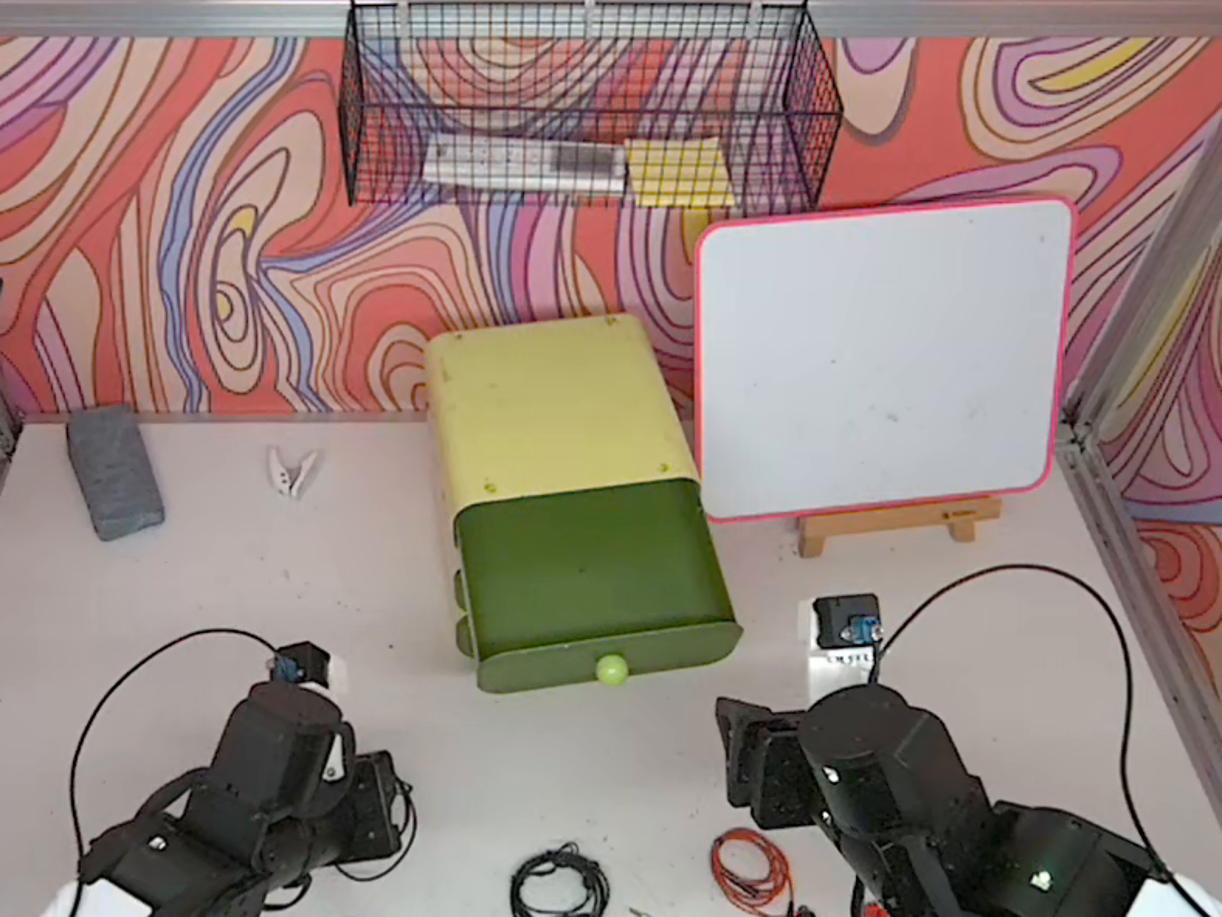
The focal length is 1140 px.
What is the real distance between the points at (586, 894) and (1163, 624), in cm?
65.3
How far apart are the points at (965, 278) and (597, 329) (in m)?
0.339
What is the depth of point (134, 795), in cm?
64.1
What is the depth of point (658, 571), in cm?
89.1
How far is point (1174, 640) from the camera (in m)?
1.100
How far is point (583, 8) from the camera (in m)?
0.885
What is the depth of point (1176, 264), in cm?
107.9
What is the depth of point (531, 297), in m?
1.153
